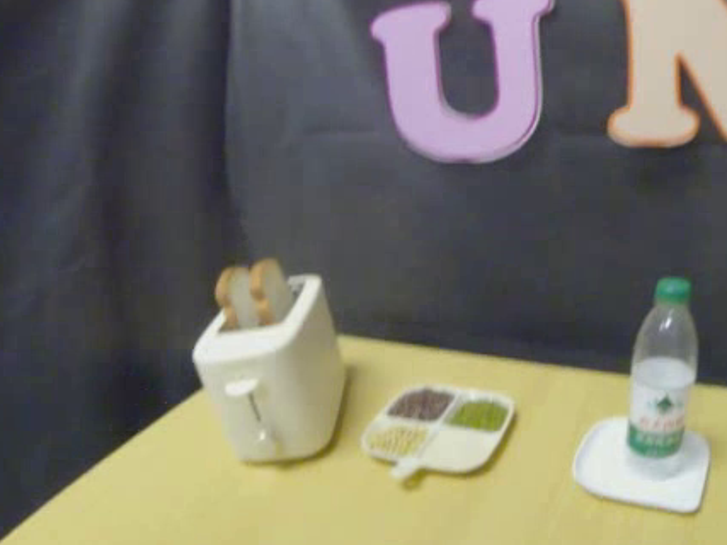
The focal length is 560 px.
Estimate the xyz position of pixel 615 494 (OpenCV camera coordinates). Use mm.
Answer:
(229, 242, 448)

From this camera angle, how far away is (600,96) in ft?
2.072

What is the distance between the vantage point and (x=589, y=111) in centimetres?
64.5

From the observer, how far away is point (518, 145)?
2.361 feet

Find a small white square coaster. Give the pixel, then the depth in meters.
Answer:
[617, 477], 0.473 meters

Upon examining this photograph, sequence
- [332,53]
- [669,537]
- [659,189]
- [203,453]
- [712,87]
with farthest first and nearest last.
[332,53]
[203,453]
[659,189]
[712,87]
[669,537]

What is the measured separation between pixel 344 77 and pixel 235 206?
1.230 feet

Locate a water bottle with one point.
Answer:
(663,378)

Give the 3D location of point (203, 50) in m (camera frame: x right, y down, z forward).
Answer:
(-0.348, -0.491, 0.981)

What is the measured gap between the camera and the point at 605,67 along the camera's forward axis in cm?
61.7

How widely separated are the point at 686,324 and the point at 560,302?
1.062 feet

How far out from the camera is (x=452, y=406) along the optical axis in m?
0.650

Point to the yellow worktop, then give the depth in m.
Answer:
[549, 540], 0.424 m

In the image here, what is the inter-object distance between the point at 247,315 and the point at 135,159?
1.674 feet

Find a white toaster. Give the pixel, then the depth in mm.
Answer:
(271, 378), 589 mm

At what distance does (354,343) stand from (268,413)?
0.327 m

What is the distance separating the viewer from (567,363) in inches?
30.04

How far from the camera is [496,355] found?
83.4 centimetres

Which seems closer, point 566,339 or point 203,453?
point 203,453

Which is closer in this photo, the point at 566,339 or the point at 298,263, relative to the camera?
the point at 566,339

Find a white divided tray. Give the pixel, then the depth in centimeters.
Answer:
(440,426), 61.2 centimeters

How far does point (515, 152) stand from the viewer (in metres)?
0.724
